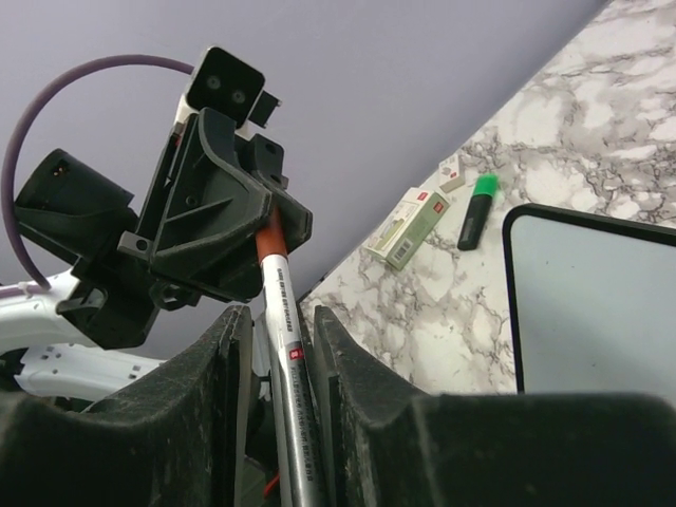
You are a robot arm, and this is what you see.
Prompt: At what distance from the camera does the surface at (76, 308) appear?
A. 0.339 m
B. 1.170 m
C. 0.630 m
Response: A

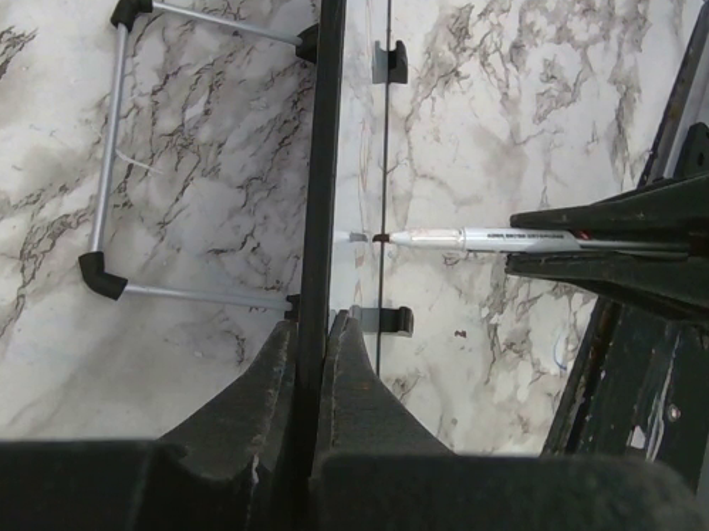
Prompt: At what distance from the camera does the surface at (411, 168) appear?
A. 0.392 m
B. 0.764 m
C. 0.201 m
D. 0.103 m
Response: A

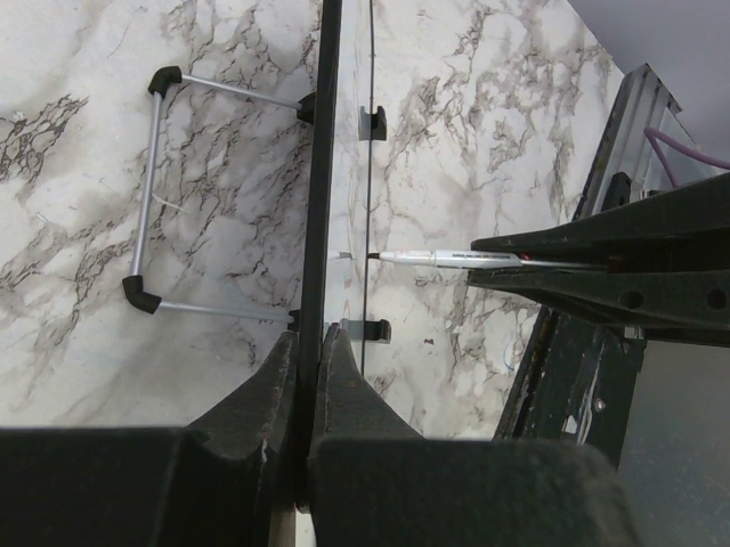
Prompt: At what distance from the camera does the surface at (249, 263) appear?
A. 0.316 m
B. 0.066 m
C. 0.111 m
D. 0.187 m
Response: A

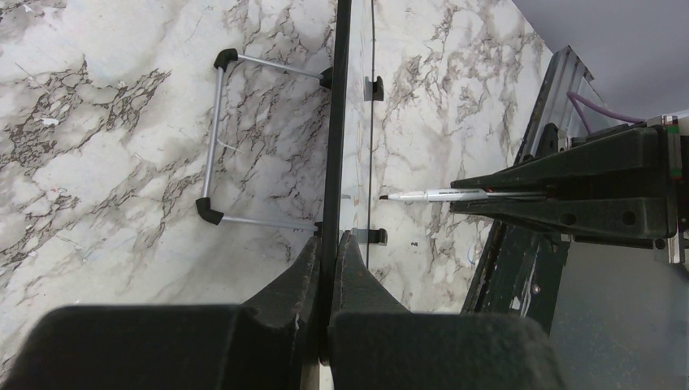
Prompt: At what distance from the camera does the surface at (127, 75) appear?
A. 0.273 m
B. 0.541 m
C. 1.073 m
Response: A

